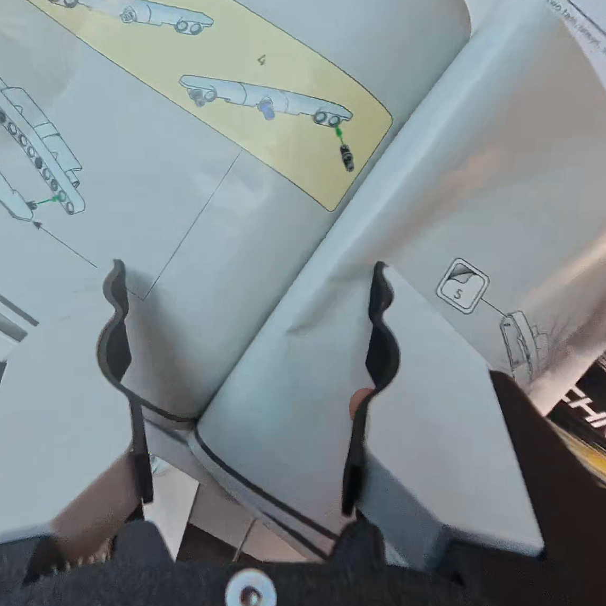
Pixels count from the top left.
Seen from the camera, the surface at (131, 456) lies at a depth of 2.7 inches.
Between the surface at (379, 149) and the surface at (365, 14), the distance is 1.8 inches.
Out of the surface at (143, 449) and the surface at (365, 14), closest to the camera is the surface at (143, 449).
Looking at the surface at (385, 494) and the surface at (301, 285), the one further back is the surface at (301, 285).
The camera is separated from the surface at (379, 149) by 6.0 inches.
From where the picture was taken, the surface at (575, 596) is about 2.3 inches away.
